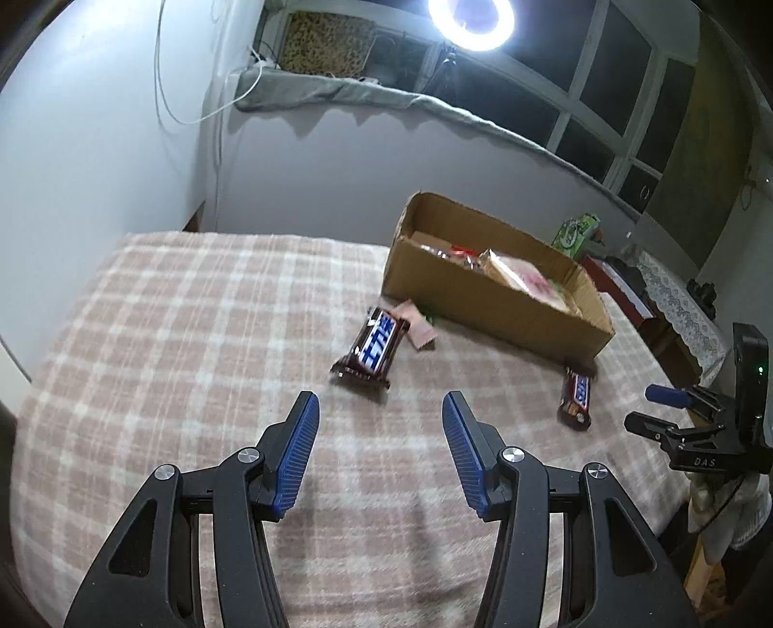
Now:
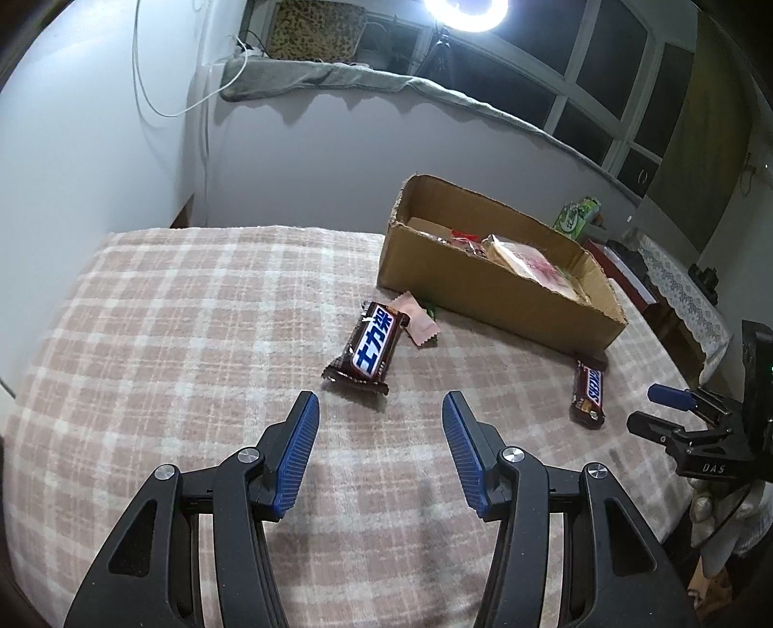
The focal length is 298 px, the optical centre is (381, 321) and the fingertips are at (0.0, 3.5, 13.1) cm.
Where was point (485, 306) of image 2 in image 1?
[480, 315]
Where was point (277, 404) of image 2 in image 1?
[289, 394]
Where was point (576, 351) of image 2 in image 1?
[566, 359]
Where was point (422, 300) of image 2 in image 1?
[423, 308]
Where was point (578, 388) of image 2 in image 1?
[566, 393]
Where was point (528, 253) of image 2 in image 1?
[523, 267]
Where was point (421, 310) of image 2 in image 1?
[421, 317]
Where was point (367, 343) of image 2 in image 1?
[372, 344]
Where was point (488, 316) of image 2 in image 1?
[483, 325]
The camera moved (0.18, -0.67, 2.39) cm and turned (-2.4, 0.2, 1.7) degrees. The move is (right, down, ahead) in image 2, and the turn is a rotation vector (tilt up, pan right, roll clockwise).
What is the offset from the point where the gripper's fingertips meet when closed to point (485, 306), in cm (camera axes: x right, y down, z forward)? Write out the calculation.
In image 1: (480, 315)
Lens distortion: small
With the camera's turn undone = (480, 315) rotated by (2.4, -0.2, -1.7) degrees = (479, 300)
Parallax in x = 479 - 485 = -6 px, too small to triangulate
Depth by eye ≈ 24.6 cm
Right of the camera ≈ 9.0 cm
Down from the camera ≈ -1.3 cm
From the fingertips = (right, down, depth) - fingertips = (9.0, -1.3, 24.6) - (0.0, 3.5, 13.1) = (9.0, -4.8, 11.5) cm
Is that point where the fingertips would close? no
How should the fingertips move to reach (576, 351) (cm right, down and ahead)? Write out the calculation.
In image 1: (566, 359)
Lens distortion: too large to triangulate
Depth by eye ≈ 25.5 cm
Right of the camera ≈ 19.8 cm
Down from the camera ≈ 3.0 cm
From the fingertips = (right, down, depth) - fingertips = (19.8, 3.0, 25.5) - (0.0, 3.5, 13.1) = (19.8, -0.5, 12.4) cm
Is that point where the fingertips would close? no
